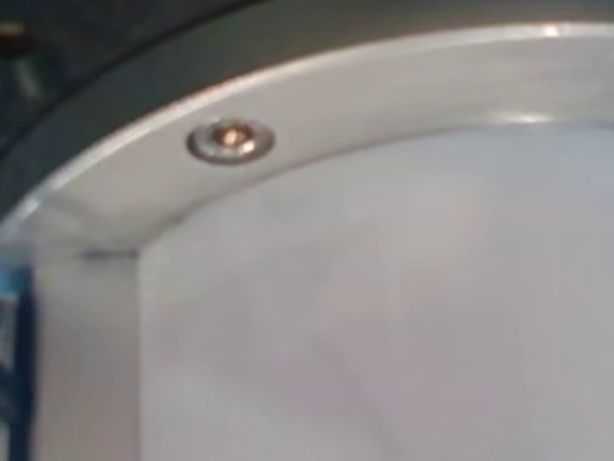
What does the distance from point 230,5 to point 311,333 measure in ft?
0.113

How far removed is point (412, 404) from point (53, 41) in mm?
51

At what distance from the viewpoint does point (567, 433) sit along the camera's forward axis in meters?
0.147

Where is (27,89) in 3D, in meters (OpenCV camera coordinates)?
(-0.029, -0.015, 0.152)

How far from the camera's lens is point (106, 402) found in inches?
6.36

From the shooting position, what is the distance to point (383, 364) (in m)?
0.151

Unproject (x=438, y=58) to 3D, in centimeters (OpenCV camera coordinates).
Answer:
(1.3, -1.7, 13.9)

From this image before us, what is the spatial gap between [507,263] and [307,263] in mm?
20

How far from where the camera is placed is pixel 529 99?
5.74 inches

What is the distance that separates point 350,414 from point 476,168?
0.093 feet

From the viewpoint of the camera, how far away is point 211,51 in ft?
0.467

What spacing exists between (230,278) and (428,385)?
0.076ft

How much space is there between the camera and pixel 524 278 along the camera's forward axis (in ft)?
0.478

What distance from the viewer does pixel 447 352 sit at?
0.493 ft

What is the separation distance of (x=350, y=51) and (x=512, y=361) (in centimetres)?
3.7

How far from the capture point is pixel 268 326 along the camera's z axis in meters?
0.150

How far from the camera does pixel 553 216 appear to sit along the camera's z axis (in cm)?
14.4

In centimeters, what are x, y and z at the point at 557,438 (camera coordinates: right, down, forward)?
(2.5, 2.1, 14.6)
